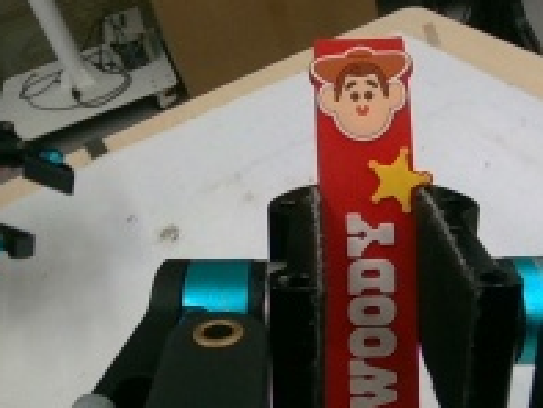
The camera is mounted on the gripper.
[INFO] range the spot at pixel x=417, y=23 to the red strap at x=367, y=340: 0.7 meters
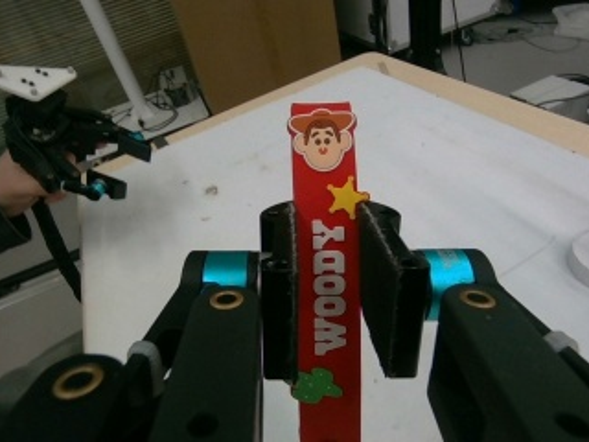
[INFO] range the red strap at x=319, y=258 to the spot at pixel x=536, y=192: 0.4 meters
